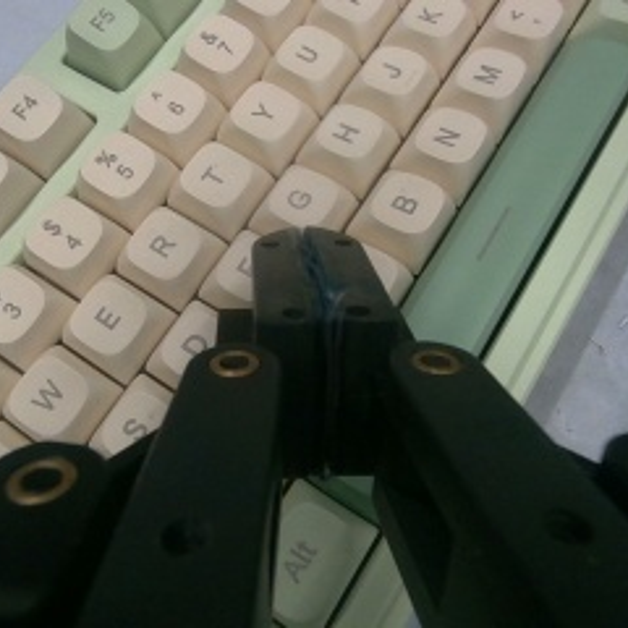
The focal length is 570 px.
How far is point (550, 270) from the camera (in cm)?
11.6
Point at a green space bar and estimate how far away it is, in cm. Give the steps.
Pixel: (490, 247)
Edge pixels: (487, 171), (557, 212)
Apparent span = √((557 − 487)² + (212 − 171)²) = 81 px
Actual span ≈ 1.6 cm
Distance from the camera = focal length × actual span ÷ apparent span = 570 × 1.6 ÷ 81 = 11.3 cm
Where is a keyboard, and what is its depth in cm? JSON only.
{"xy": [440, 126], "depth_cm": 12.2}
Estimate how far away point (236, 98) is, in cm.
13.1
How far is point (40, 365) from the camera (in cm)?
11.1
